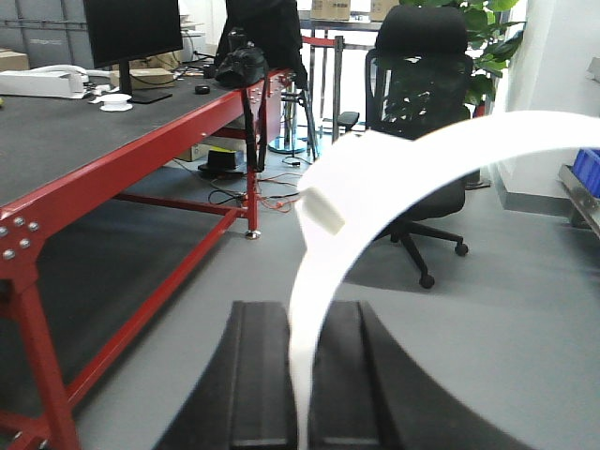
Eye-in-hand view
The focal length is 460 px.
proximity winner point x=276, y=195 vs the curved flat white strip at x=315, y=272: curved flat white strip at x=315, y=272
estimated 3D distance, point x=498, y=257 to the curved flat white strip at x=315, y=272 (feet): 7.3
deeper object, point x=16, y=64 vs point x=150, y=314: point x=16, y=64
point x=57, y=184/point x=498, y=257 closer to camera: point x=57, y=184
larger camera distance point x=356, y=362 or point x=450, y=46: point x=450, y=46
point x=450, y=46 ↔ point x=16, y=64 distance (feet): 5.9
